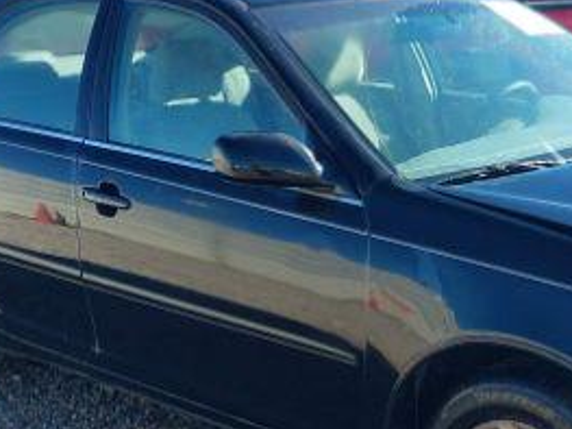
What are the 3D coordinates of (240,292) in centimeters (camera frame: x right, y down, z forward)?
(-14, 24, 336)

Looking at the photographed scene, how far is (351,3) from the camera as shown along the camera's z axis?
3.80m

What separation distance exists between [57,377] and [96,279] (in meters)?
1.28

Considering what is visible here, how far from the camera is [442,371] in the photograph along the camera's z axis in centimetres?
292

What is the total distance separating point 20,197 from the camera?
164 inches

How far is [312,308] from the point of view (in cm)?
316

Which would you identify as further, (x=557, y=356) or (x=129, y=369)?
(x=129, y=369)

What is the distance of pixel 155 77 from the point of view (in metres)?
3.86

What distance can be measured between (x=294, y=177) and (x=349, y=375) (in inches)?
23.2

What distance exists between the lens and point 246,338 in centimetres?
339

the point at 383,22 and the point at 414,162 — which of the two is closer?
the point at 414,162

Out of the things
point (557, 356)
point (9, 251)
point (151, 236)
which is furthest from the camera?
point (9, 251)

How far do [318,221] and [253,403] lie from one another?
0.70 m

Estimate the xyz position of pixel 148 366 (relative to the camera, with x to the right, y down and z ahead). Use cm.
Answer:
(-47, 53, 382)

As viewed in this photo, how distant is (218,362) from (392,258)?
2.81 feet

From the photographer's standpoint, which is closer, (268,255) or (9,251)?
(268,255)

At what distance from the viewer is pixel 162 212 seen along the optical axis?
11.7 feet

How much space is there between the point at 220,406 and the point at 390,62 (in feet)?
4.16

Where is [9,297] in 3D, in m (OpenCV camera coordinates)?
(-1.07, 0.33, 4.39)

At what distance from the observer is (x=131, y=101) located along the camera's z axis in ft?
12.7

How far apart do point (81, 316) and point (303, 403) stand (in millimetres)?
1101

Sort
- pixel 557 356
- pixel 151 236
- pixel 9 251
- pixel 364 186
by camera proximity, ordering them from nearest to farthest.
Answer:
pixel 557 356
pixel 364 186
pixel 151 236
pixel 9 251

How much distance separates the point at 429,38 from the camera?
3.86m
